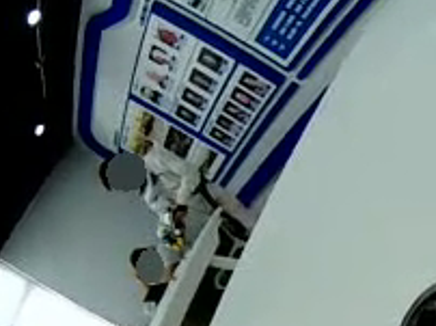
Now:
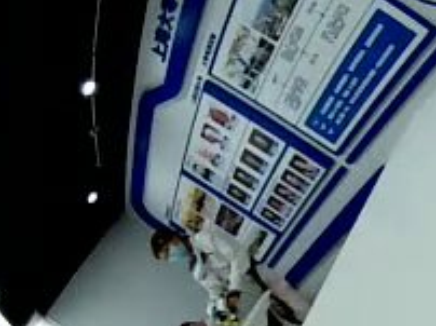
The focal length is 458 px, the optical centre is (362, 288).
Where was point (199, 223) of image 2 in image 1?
[148, 147]
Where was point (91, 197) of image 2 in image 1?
[38, 129]
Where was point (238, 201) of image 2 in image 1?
[187, 123]
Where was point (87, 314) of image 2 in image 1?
[42, 248]
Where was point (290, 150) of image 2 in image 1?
[240, 67]
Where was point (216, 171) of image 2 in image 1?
[165, 93]
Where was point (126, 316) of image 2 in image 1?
[78, 247]
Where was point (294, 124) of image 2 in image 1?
[244, 40]
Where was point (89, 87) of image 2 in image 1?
[34, 16]
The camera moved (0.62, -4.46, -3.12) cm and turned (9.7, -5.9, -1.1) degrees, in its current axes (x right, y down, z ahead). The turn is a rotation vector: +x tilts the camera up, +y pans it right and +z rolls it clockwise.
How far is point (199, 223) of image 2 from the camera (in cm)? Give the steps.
Match in image 1: (148, 147)
Lens distortion: too large to triangulate
Depth: about 408.2 cm
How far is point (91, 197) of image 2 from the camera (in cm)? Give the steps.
Match in image 1: (38, 129)
Lens distortion: too large to triangulate
Depth: about 370.1 cm
